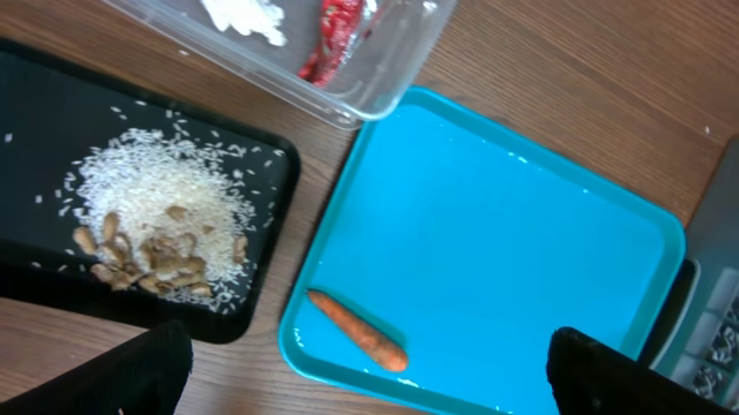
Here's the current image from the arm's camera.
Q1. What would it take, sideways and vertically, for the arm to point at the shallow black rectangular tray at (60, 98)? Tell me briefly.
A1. I'd say 10.0 in to the left and 0.8 in up.

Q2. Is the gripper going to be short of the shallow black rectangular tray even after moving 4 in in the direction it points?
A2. Yes

